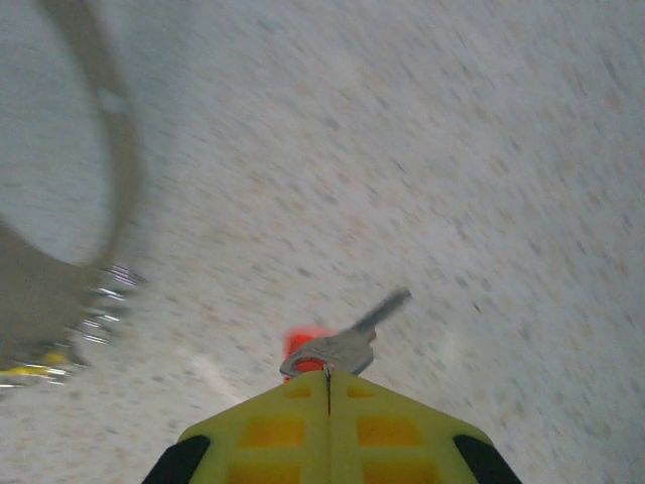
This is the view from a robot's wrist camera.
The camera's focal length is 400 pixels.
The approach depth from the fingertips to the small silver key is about 3 cm.
